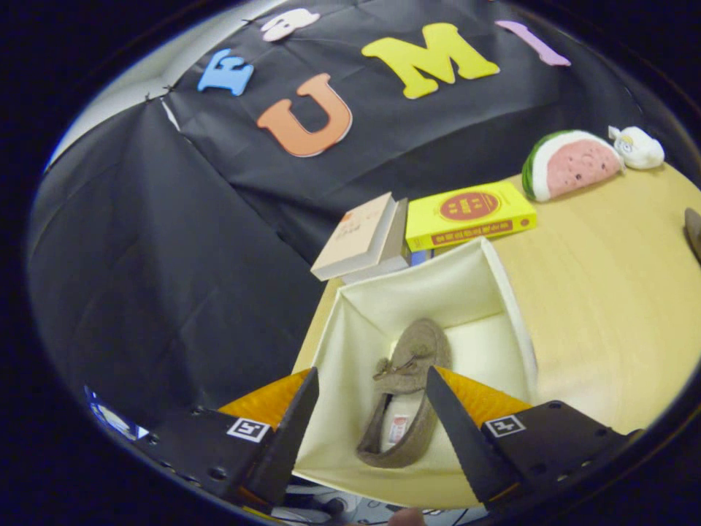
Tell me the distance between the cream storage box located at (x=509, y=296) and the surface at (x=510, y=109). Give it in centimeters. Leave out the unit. 75.6
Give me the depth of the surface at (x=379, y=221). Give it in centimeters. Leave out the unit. 50.7
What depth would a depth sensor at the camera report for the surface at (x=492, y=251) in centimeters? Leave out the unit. 18.4
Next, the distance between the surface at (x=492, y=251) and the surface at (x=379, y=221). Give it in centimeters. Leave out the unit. 34.2
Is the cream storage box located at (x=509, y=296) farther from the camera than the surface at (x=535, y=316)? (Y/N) N
